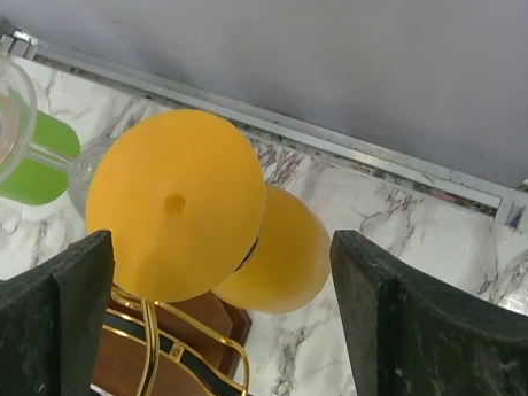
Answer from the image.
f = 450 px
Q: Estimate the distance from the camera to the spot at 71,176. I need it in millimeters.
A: 278 millimetres.
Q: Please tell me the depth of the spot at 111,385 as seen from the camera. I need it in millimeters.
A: 423 millimetres.
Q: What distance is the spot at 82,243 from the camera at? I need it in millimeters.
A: 128 millimetres.
